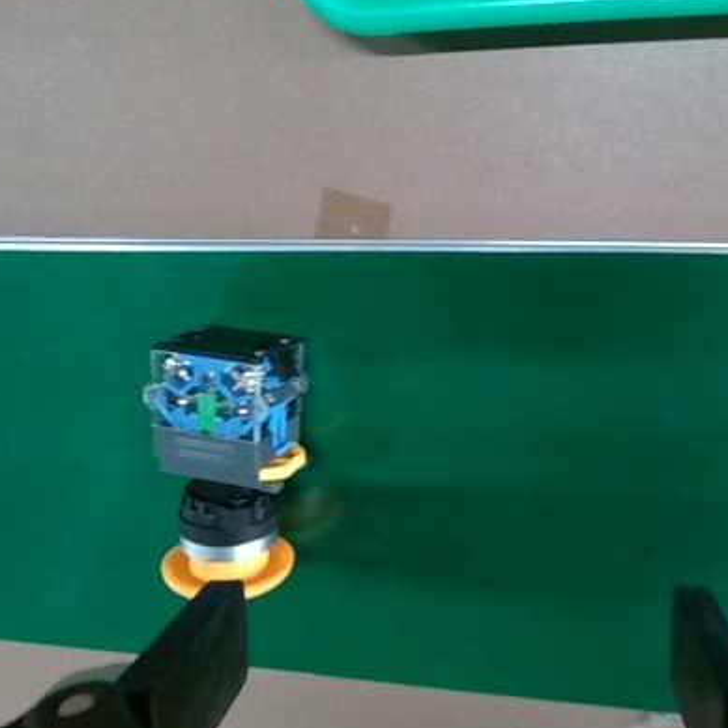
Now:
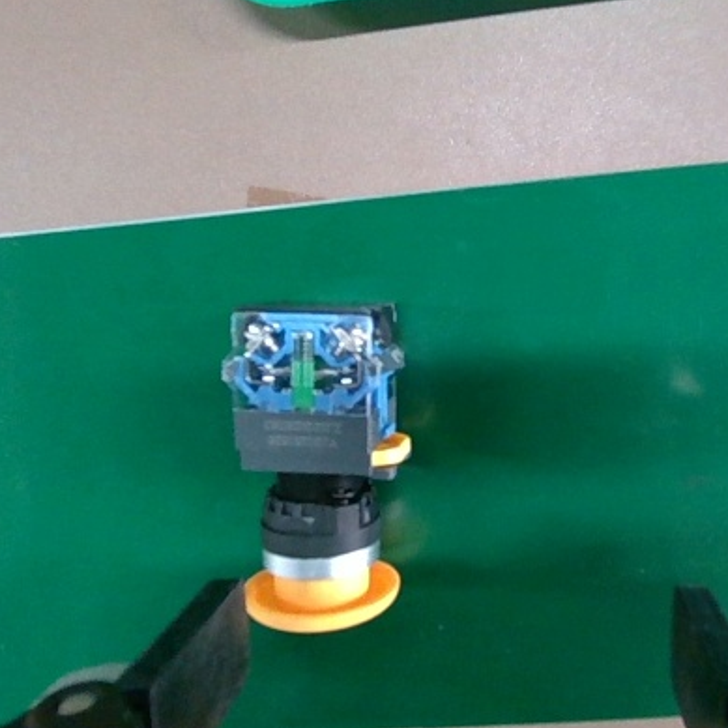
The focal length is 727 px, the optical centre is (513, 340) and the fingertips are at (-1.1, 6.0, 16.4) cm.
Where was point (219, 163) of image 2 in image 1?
[298, 164]
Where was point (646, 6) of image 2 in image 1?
[712, 49]
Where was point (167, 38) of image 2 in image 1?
[256, 42]
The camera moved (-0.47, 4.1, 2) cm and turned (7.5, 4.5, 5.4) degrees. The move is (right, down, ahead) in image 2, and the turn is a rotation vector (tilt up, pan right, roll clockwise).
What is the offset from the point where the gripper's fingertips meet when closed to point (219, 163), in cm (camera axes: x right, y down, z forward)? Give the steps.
In image 1: (298, 164)
Lens distortion: small
Corrected for the turn = (298, 164) rotated by (-7.5, -4.5, -5.4) degrees = (228, 282)
Shift in y = 282 - 163 = 119 px
Pixels from centre = 282 - 340 = -58 px
Depth = (focal length * move down - pixels from centre * move ahead) / shift = (727 * 4.1 - (-58) * 2) / 119 = (2980.7 - (-116)) / 119 = 3096.7 / 119 = 26.0 cm
Right of the camera = (x - centre x) * depth / focal length = (219 - 513) * 26.0 / 727 = -10.5 cm
Down from the camera = (y - centre y) * depth / focal length = (163 - 340) * 26.0 / 727 = -6.3 cm
Offset = (right, down, depth) - fingertips = (-10.5, -6.3, 26.0) - (-1.1, 6.0, 16.4) = (-9.4, -12.3, 9.6) cm
Between the fingers? no
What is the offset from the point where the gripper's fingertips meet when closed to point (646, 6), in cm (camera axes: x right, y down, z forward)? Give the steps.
In image 1: (712, 49)
Lens distortion: small
Corrected for the turn = (712, 49) rotated by (-7.5, -4.5, -5.4) degrees = (623, 145)
Shift in y = 145 - 6 = 139 px
Pixels from centre = 145 - 340 = -195 px
Depth = (focal length * move down - pixels from centre * move ahead) / shift = (727 * 4.1 - (-195) * 2) / 139 = (2980.7 - (-390)) / 139 = 3370.7 / 139 = 24.2 cm
Right of the camera = (x - centre x) * depth / focal length = (646 - 513) * 24.2 / 727 = 4.4 cm
Down from the camera = (y - centre y) * depth / focal length = (6 - 340) * 24.2 / 727 = -11.1 cm
Offset = (right, down, depth) - fingertips = (4.4, -11.1, 24.2) - (-1.1, 6.0, 16.4) = (5.5, -17.1, 7.8) cm
Between the fingers? no
